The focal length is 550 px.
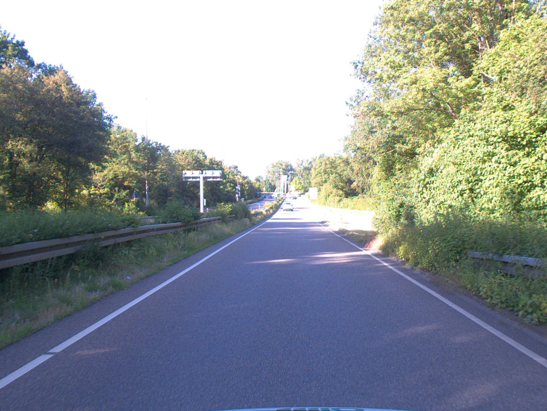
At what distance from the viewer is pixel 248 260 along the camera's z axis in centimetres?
1578

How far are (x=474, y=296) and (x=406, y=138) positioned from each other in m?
21.0

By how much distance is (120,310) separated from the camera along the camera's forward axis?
26.4 ft

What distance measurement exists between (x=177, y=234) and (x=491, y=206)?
416 inches

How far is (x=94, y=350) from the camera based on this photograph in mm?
5947

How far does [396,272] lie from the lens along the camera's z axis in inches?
522

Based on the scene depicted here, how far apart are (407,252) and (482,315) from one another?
6.96 m

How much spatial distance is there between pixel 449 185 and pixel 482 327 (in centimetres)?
1092

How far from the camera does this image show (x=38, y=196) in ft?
112

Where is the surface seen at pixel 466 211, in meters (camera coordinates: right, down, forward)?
(5.42, 0.16, 15.35)

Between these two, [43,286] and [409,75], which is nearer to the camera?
[43,286]

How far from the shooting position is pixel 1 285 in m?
8.18

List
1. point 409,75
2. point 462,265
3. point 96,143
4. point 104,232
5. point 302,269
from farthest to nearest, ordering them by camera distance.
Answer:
point 96,143 > point 409,75 > point 302,269 > point 104,232 > point 462,265

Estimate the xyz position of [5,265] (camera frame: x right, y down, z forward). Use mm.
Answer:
(-3745, 807, 7856)

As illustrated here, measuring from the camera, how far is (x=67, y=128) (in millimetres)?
32382

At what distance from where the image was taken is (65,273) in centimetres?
988

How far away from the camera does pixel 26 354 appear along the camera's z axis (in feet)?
18.8

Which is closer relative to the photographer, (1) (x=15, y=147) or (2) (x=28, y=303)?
(2) (x=28, y=303)

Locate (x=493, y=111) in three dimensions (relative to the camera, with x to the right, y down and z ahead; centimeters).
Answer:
(643, -263, 1595)

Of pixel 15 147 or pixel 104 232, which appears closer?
pixel 104 232

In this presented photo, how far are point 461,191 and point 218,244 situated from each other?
9.48 m

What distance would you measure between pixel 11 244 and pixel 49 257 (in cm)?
138

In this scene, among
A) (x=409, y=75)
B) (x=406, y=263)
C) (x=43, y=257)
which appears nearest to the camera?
(x=43, y=257)
